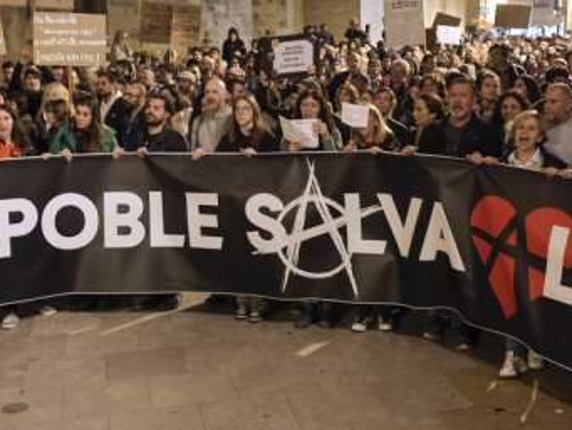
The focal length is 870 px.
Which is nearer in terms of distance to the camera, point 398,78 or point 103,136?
point 103,136

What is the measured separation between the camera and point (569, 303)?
542 centimetres

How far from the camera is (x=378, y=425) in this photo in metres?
5.23

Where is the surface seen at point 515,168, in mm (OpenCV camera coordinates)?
(1520, -308, 5749)

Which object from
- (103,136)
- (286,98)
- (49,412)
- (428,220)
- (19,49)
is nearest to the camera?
(49,412)

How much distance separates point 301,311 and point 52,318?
2.04 meters

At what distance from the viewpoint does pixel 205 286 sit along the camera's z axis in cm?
722

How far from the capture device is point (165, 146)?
759cm

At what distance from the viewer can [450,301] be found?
6515 millimetres

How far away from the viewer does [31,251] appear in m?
7.09

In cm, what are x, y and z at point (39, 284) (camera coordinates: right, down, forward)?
(-199, 56, 717)

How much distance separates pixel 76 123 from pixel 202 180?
1.56 meters

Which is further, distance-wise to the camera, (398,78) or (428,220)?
(398,78)

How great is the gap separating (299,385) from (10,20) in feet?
51.7

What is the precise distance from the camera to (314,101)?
7472 mm

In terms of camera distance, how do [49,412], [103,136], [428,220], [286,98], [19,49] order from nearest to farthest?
[49,412] < [428,220] < [103,136] < [286,98] < [19,49]

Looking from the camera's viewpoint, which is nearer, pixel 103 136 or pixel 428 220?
pixel 428 220

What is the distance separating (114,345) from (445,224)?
8.57 feet

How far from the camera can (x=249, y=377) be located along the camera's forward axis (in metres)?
5.98

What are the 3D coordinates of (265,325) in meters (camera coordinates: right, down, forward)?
(-0.16, 0.86, 7.03)

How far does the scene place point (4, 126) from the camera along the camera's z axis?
306 inches

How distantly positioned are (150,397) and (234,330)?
4.49 feet

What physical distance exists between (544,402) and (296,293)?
2193 millimetres
